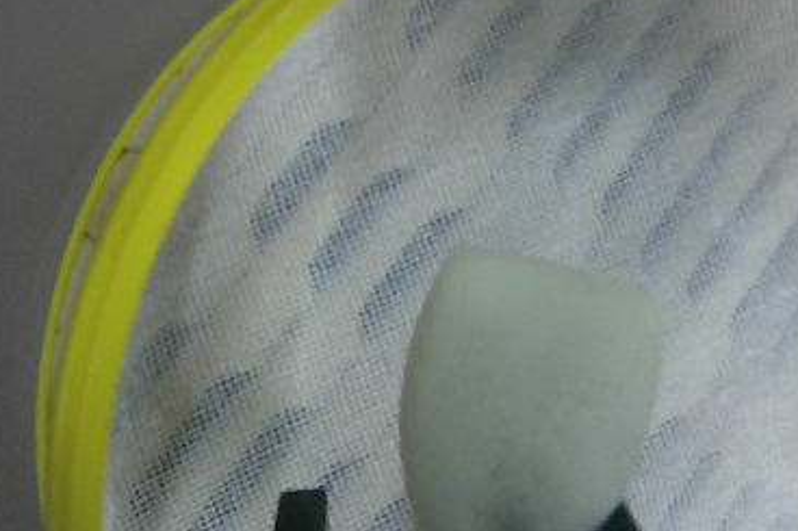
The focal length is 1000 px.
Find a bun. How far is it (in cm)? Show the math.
Location: (530, 404)
Edge pixels: (400, 441), (626, 494)
Apparent span = √((626 - 400)² + (494 - 441)²) = 232 px
Actual span ≈ 3.5 cm
Distance from the camera = focal length · actual span / apparent span = 1000 · 3.5 / 232 = 15.1 cm
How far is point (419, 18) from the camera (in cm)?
19.8
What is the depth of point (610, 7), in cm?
20.8
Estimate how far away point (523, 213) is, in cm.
21.4
